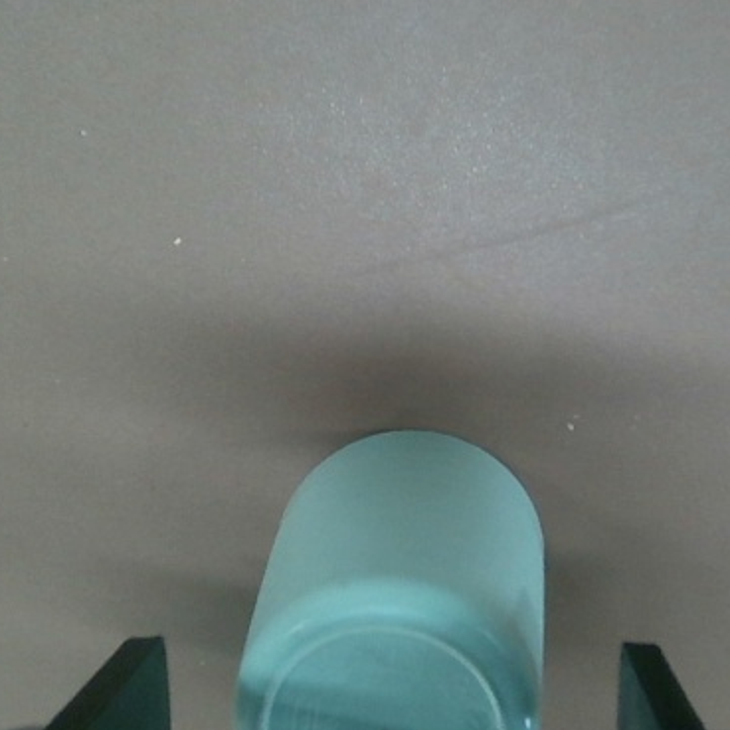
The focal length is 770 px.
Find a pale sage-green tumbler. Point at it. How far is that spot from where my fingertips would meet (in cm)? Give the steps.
Where the fingertips would meet: pixel (401, 661), depth ≈ 16.4 cm
Pale sage-green tumbler: pixel (392, 665), depth ≈ 13.2 cm
Forward = object depth - fingertip depth = 13.2 - 16.4 = -3.2 cm
Right of the fingertips ≈ 0.1 cm
Down from the fingertips ≈ -1.1 cm
Straight-line distance = √(forward² + right² + down²) = √((-3.2)² + 0.1² + (-1.1)²) = 3.4 cm
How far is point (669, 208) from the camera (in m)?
0.201
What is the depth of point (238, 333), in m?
0.208
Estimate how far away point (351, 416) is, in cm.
21.1
